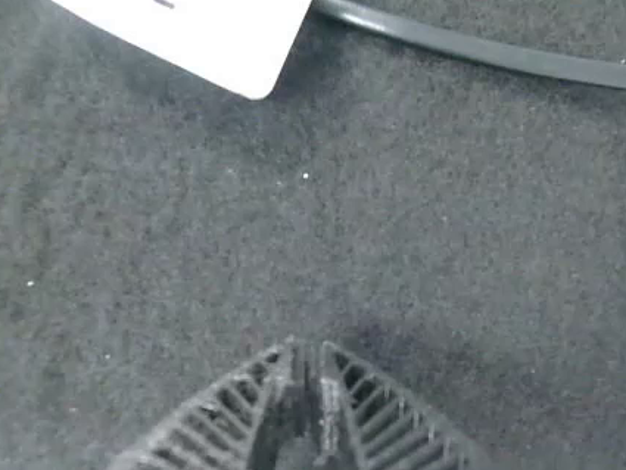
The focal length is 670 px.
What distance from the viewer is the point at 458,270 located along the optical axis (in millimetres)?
136

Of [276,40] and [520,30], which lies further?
[520,30]

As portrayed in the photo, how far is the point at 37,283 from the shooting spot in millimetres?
136

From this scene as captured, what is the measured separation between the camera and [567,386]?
0.133m

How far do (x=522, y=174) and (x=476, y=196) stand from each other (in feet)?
0.036

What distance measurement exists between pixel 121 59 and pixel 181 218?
0.116ft

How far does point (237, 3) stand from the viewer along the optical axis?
0.389ft

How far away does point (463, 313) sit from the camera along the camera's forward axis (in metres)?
0.135

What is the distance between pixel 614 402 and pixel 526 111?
6.3cm

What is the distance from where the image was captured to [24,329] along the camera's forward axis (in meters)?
0.135

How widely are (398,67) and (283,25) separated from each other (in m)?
0.032

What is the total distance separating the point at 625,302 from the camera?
135 millimetres

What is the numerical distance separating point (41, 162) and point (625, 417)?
12.9 cm

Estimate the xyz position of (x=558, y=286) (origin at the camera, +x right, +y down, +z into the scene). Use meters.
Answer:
(0.051, 0.011, 0.136)

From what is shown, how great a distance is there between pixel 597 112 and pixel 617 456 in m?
0.071

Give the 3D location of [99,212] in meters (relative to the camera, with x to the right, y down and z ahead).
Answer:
(-0.043, -0.004, 0.138)

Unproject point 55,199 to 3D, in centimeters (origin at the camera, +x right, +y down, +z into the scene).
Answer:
(-5.2, -0.7, 13.9)

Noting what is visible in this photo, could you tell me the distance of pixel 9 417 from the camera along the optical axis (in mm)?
132

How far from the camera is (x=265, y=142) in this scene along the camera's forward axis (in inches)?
5.52
